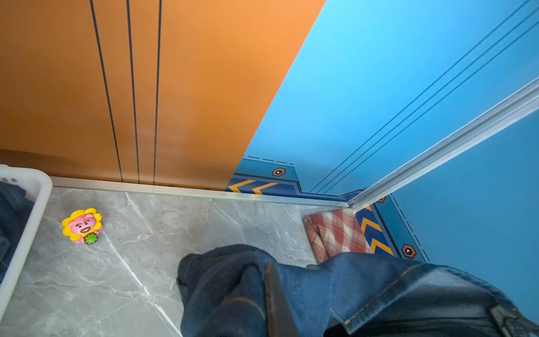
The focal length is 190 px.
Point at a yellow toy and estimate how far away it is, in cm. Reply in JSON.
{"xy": [81, 225], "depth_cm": 35.8}
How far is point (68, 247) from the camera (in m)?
0.370
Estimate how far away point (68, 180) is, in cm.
44.1
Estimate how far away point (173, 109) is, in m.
0.357
